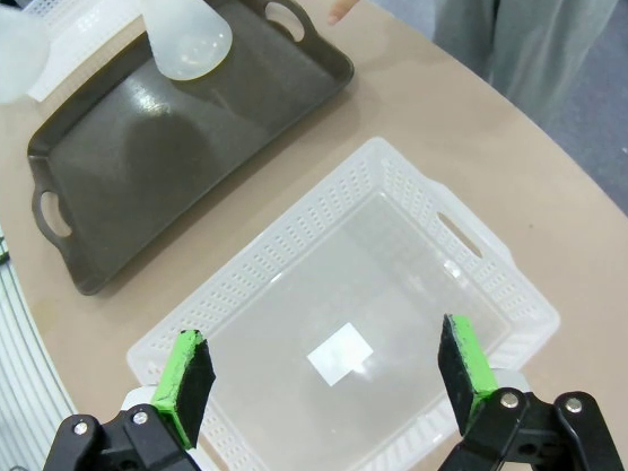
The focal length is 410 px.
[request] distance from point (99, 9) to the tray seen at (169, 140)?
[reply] 344 mm
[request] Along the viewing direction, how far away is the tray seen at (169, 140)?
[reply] 459 mm
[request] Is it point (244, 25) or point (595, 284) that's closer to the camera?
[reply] point (595, 284)
